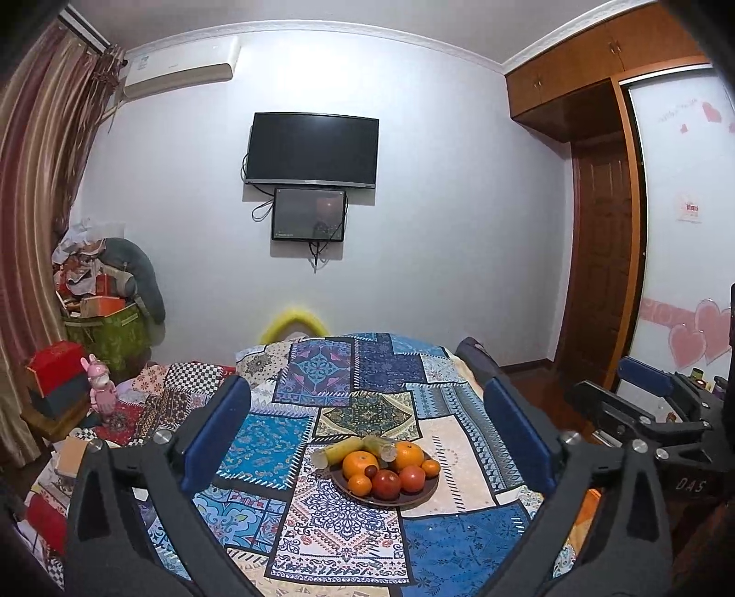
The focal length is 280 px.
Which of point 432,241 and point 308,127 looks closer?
point 308,127

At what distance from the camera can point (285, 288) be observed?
157.7cm

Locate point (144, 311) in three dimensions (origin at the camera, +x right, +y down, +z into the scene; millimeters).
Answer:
(-1314, 89, 1275)

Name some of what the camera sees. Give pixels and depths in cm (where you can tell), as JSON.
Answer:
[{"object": "patchwork-covered table", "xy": [459, 542]}, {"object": "small dark fruit", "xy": [370, 471], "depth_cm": 37.8}, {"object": "dark brown plate", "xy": [425, 495], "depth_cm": 36.5}, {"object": "TV", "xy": [312, 149], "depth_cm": 138.3}]

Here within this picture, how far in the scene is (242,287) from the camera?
1520 millimetres

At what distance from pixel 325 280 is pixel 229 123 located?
1.14 meters

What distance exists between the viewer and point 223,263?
1.47 metres

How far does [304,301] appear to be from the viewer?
1.62 meters

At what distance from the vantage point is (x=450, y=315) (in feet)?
6.04

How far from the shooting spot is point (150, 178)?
1249 millimetres

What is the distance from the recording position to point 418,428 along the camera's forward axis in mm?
597

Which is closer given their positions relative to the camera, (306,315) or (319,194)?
(319,194)

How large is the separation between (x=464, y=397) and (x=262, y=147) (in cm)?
151.4

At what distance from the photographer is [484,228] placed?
69.73 inches

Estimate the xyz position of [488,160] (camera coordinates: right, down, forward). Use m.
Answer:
(0.832, -0.945, 1.682)

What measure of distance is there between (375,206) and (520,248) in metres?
1.14

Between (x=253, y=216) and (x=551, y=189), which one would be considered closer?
(x=253, y=216)

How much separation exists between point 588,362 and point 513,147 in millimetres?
1759
